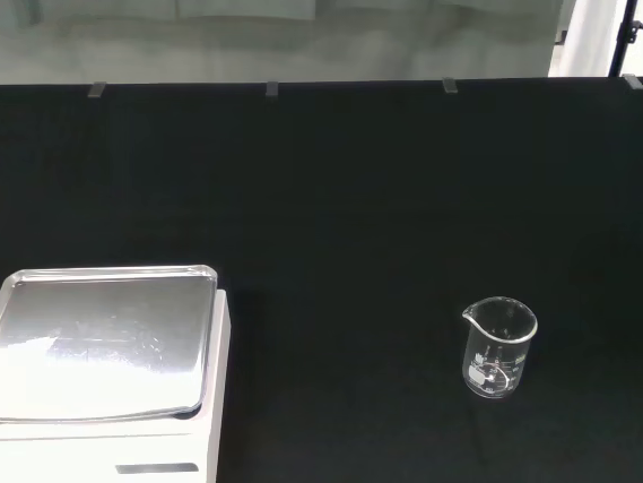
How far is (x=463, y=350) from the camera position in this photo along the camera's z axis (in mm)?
655

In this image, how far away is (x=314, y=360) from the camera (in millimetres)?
643

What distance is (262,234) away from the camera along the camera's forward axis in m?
0.780

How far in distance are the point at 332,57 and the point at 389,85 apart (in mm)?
97

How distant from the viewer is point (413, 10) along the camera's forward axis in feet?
3.337

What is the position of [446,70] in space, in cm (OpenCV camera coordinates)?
(19.5, -26.7, 108.1)

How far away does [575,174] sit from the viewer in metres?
0.880

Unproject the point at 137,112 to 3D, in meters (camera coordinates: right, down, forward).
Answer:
(-0.261, -0.183, 0.983)

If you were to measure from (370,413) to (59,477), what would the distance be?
25.2 centimetres

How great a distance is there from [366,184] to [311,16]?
0.312 metres

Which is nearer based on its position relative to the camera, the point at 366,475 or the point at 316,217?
the point at 366,475

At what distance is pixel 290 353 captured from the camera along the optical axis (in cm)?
64.9

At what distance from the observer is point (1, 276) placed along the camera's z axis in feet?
2.372

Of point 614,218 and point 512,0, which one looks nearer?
point 614,218

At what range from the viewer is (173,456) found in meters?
0.506

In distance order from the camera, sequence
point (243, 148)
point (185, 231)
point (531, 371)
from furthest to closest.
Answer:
point (243, 148), point (185, 231), point (531, 371)

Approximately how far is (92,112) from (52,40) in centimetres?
14.2
